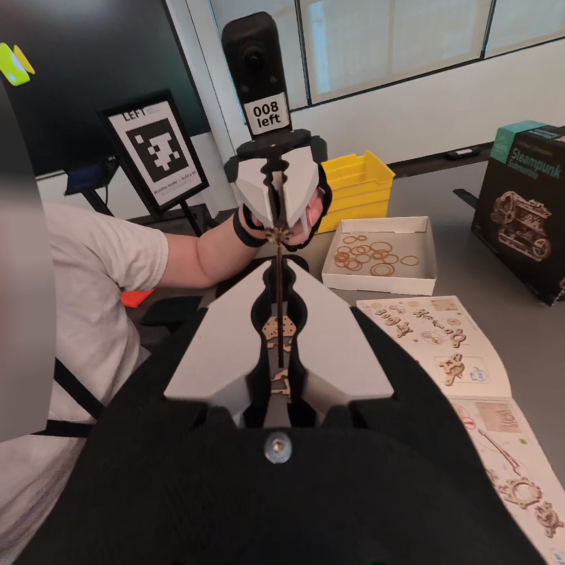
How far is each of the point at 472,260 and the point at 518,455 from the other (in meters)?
0.286

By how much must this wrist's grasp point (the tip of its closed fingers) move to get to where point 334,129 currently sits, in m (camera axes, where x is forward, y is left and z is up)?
(2.310, -0.544, 1.582)

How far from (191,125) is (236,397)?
153.4cm

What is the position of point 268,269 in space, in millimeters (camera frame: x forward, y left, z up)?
(121, 7, 7)

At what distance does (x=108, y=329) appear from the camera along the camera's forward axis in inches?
14.15

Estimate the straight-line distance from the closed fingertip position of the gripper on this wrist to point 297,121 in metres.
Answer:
2.823

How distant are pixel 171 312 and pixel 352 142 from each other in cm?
267.9

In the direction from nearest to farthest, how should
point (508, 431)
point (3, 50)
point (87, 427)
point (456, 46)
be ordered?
1. point (508, 431)
2. point (87, 427)
3. point (3, 50)
4. point (456, 46)

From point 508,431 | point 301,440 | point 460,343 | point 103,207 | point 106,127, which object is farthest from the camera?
point 103,207

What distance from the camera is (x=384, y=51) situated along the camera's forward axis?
2.136 metres

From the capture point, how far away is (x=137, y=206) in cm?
273.4

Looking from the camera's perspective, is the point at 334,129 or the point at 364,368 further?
the point at 334,129

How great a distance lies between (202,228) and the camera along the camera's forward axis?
1691 millimetres

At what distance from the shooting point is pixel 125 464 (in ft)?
0.167

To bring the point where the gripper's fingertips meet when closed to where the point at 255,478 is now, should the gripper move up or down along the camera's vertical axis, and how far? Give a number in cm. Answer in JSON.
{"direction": "down", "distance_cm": 5.1}

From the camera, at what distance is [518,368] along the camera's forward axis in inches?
10.29

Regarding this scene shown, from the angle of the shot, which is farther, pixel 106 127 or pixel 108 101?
pixel 108 101

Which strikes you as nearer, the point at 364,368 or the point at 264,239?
the point at 364,368

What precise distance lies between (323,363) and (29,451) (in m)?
0.374

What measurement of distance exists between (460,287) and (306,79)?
2.750 metres

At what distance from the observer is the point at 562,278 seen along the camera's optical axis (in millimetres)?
278

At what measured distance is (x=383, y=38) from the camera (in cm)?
208.9

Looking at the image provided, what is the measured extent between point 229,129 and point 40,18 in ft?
5.404

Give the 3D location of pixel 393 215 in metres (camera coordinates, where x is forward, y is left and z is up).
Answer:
(0.553, -0.259, 0.157)

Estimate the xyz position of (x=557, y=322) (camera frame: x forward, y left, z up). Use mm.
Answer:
(289, -335, -48)

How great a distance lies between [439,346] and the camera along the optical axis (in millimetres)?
283

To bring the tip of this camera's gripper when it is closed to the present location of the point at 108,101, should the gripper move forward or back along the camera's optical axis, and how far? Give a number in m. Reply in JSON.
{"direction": "forward", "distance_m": 1.045}
